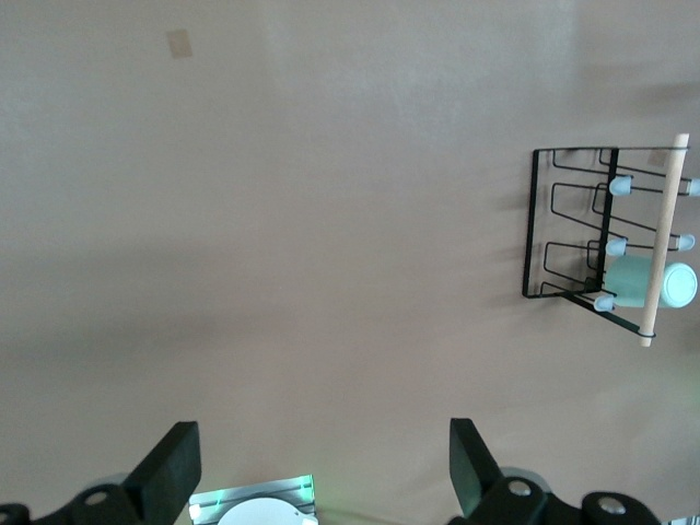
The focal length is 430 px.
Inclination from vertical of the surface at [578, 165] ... 89°
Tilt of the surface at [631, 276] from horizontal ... 87°
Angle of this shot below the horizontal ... 73°
